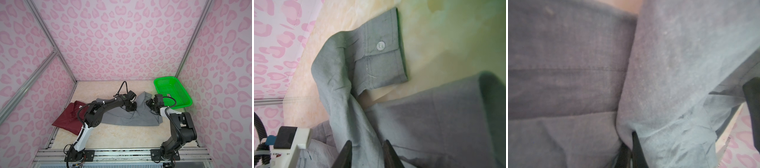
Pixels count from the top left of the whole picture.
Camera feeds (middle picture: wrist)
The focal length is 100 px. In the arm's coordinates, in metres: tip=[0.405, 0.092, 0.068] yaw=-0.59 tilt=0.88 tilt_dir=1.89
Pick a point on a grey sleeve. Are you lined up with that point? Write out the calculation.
Grey sleeve: at (342, 92)
Going straight down, the gripper lands at: (391, 131)
Gap right in the image ≈ -0.056 m
Gap up in the image ≈ 0.048 m
Image right, in the arm's axes = (cos(yaw), sin(yaw)) = (cos(-0.59), sin(-0.59)) = (0.831, -0.556)
Image up, in the arm's axes = (-sin(yaw), cos(yaw)) = (0.556, 0.831)
Move = gap right * image right + gap up * image up = -0.056 * (0.831, -0.556) + 0.048 * (0.556, 0.831) = (-0.020, 0.071) m
Target = tip + move = (0.405, 0.092) + (-0.020, 0.071) = (0.385, 0.163) m
Length of the move = sqrt((-0.020)^2 + 0.071^2) = 0.074 m
Lined up (within 0.02 m)? 0.074 >= 0.02, so no
